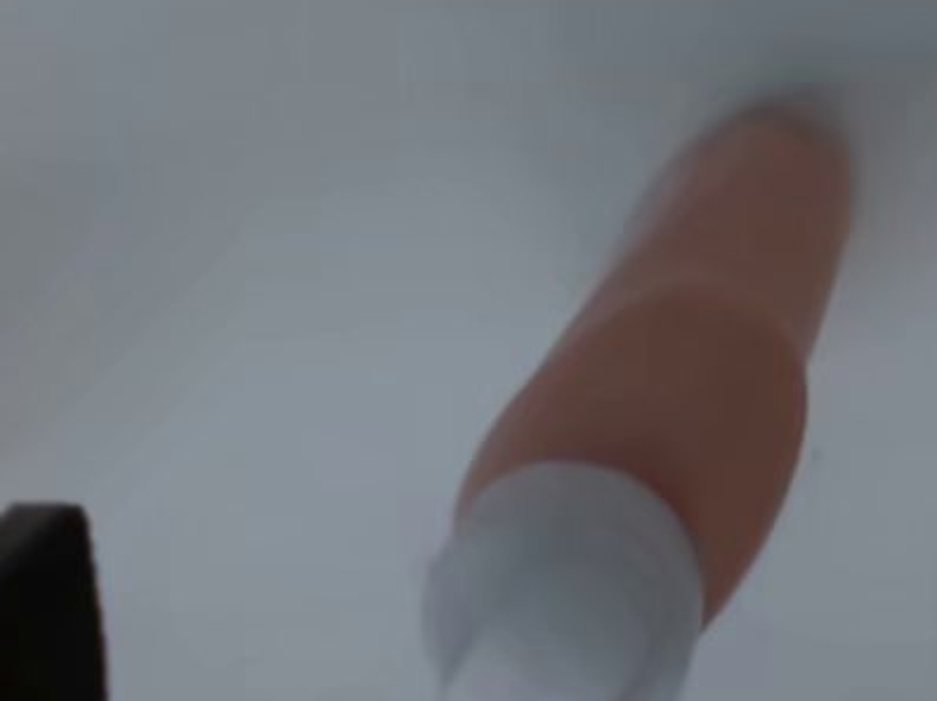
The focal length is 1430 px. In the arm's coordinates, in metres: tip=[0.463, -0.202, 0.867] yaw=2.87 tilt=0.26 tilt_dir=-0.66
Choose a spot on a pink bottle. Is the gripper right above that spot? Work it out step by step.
Pink bottle: pixel (628, 480)
Spot straight below the gripper: (680, 286)
Error right in the image ≈ -0.001 m
Error up in the image ≈ -0.009 m
Image right, in the arm's axes = (cos(yaw), sin(yaw)) = (cos(2.87), sin(2.87)) = (-0.963, 0.268)
Image up, in the arm's axes = (-sin(yaw), cos(yaw)) = (-0.268, -0.963)
Move = error right × image right + error up × image up = -0.001 × (-0.963, 0.268) + (-0.009) × (-0.268, -0.963) = (0.003, 0.008) m
New position = tip + move = (0.463, -0.202) + (0.003, 0.008) = (0.466, -0.194) m
Length of the move = √(0.003² + 0.008²) = 0.009 m
Lined up (within 0.02 m)? 0.009 < 0.02, so yes
